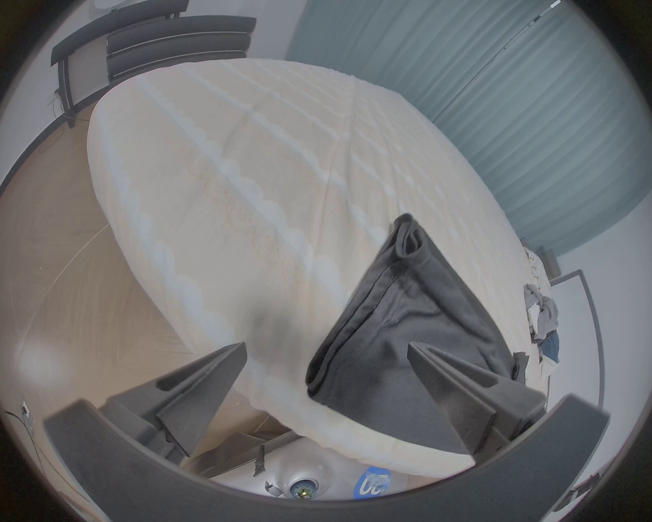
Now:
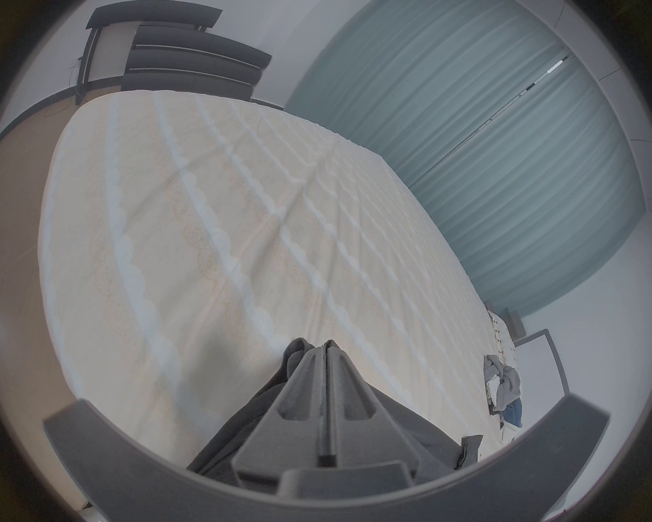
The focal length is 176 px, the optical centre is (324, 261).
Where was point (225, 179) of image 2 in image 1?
[289, 116]
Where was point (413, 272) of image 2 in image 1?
[455, 194]
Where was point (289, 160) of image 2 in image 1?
[328, 100]
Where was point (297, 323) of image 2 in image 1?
[384, 218]
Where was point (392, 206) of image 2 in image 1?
[424, 138]
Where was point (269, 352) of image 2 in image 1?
[372, 238]
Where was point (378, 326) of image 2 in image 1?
[440, 230]
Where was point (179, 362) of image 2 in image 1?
[310, 246]
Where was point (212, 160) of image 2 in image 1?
[270, 103]
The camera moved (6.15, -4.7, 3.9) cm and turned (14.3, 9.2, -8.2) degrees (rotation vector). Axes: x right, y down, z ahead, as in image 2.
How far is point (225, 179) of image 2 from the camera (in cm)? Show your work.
Match in image 1: (289, 116)
Lens distortion: too large to triangulate
Depth by eye ≈ 17.8 cm
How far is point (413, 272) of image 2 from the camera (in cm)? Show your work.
Match in image 1: (455, 194)
Lens distortion: too large to triangulate
Depth by eye ≈ 37.2 cm
